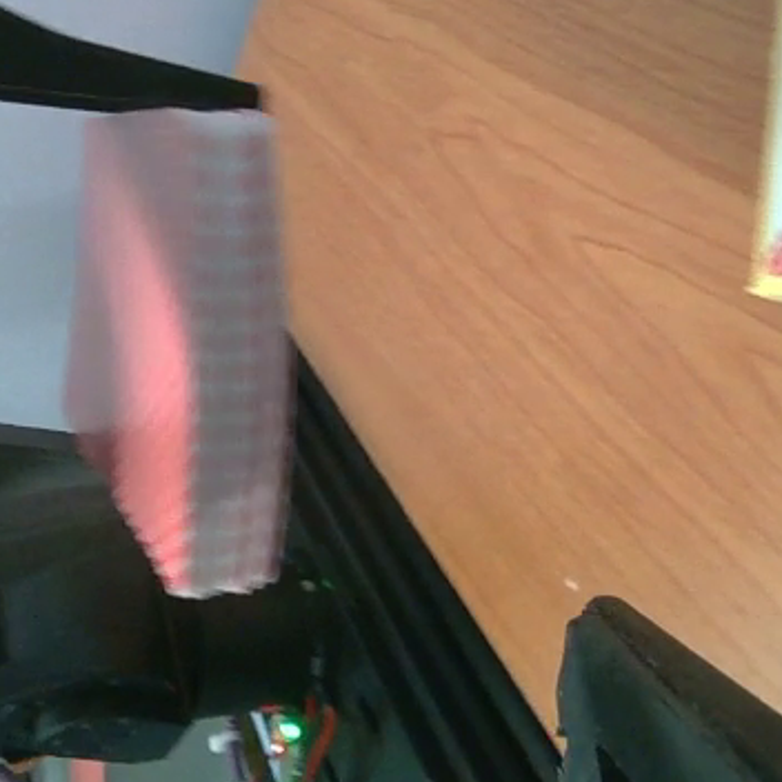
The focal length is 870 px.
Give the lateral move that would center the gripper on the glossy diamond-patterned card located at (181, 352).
0.01 metres to the left
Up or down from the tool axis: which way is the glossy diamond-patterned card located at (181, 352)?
Up
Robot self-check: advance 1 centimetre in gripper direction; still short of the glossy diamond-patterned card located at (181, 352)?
Yep
